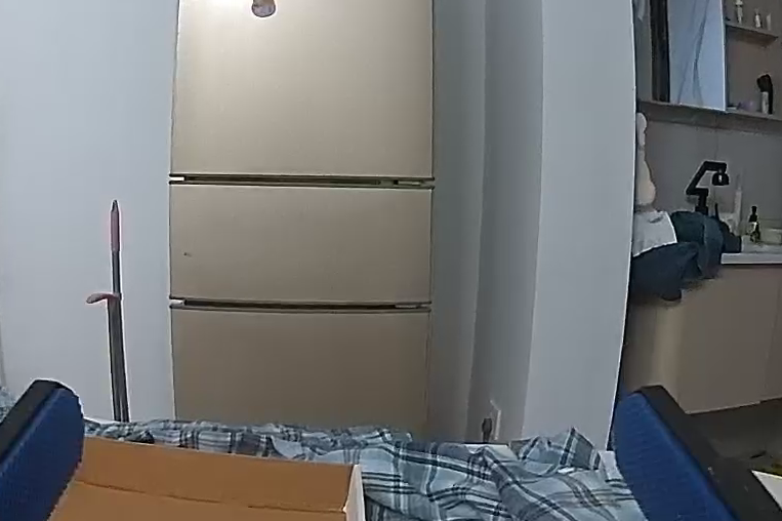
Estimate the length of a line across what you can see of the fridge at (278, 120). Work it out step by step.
True size ≈ 51.1 cm
Opposite edges: (173, 118), (432, 123)
Size in the image = √((432 − 173)² + (123 − 118)²) = 259 px
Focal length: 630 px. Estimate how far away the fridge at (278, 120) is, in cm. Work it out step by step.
Distance from the camera = focal length × true size ÷ size in the image = 630 × 51.1 ÷ 259 = 124.3 cm
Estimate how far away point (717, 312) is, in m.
1.337
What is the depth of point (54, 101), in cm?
167.5
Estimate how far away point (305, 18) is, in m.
1.212
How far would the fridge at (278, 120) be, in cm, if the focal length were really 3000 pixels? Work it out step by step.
Distance from the camera = focal length × true size ÷ size in the image = 3000 × 51.1 ÷ 259 = 591.9 cm
